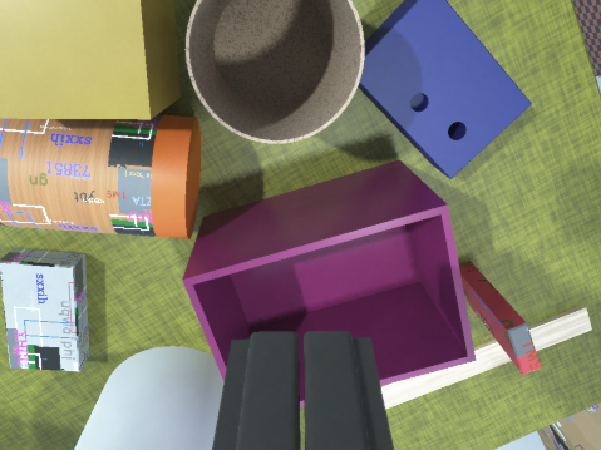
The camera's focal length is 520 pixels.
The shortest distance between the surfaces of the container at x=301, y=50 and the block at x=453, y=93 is 0.6 cm.
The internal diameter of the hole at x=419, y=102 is 0.9 cm.
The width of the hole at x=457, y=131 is 0.9 cm.
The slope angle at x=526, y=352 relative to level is 0 degrees.
